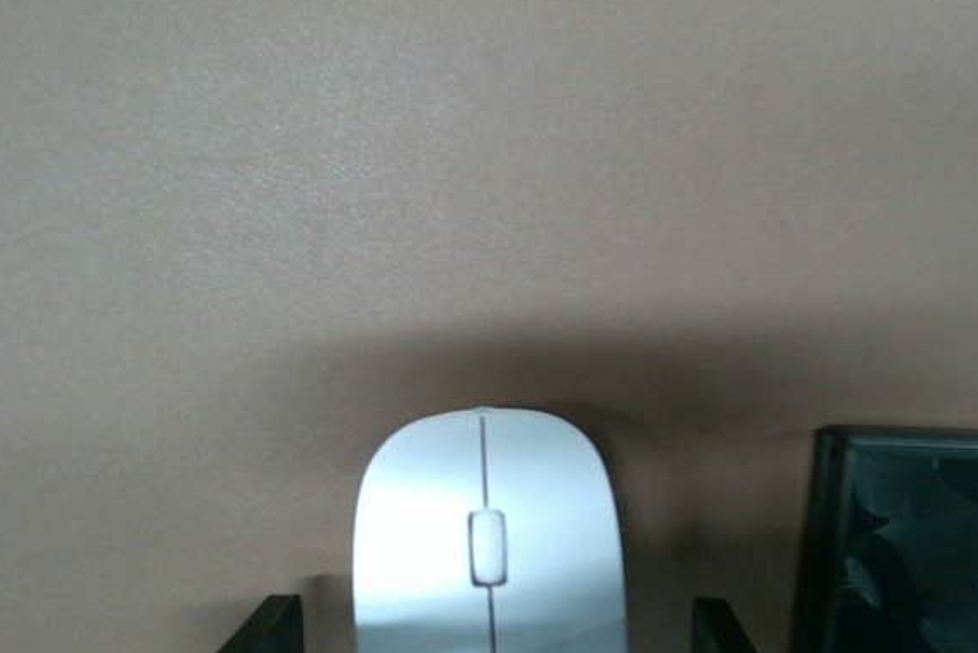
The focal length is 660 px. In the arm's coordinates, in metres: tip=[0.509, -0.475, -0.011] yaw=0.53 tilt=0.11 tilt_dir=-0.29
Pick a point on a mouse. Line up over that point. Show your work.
Mouse: pixel (488, 580)
Going straight down, the gripper lands at: (498, 613)
Error right in the picture ≈ -0.002 m
Error up in the picture ≈ 0.022 m
Picture right, in the arm's axes = (cos(yaw), sin(yaw)) = (cos(0.53), sin(0.53)) = (0.863, 0.506)
Picture up, in the arm's axes = (-sin(yaw), cos(yaw)) = (-0.506, 0.863)
Move = error right * picture right + error up * picture up = -0.002 * (0.863, 0.506) + 0.022 * (-0.506, 0.863) = (-0.013, 0.018) m
New position = tip + move = (0.509, -0.475) + (-0.013, 0.018) = (0.496, -0.457) m
Distance to move = sqrt((-0.013)^2 + 0.018^2) = 0.022 m
Lined up before the move (within 0.02 m)? 0.022 >= 0.02, so no
